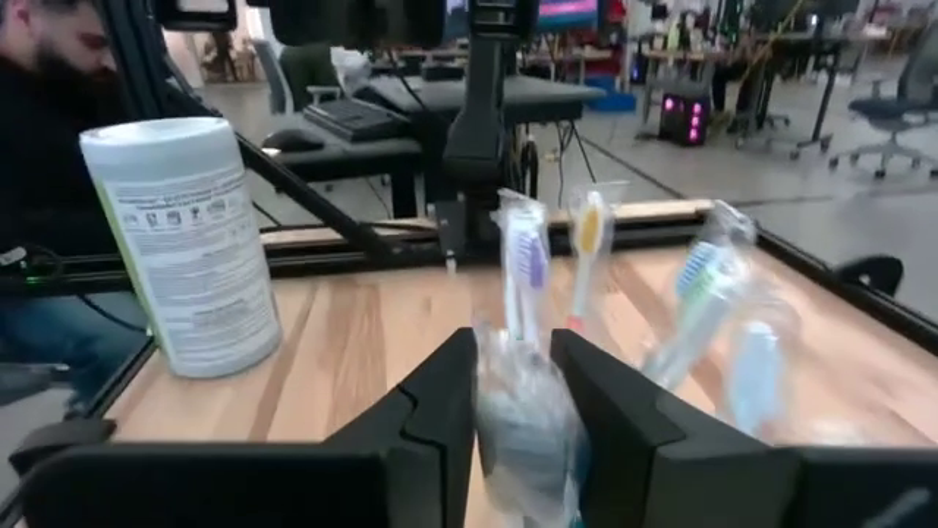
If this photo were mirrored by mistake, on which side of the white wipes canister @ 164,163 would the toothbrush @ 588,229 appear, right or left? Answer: left
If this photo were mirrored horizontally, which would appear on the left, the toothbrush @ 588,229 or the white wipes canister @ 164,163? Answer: the toothbrush
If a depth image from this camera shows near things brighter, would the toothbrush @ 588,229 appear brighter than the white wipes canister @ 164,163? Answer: yes
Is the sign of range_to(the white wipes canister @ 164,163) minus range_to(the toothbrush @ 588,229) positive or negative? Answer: positive
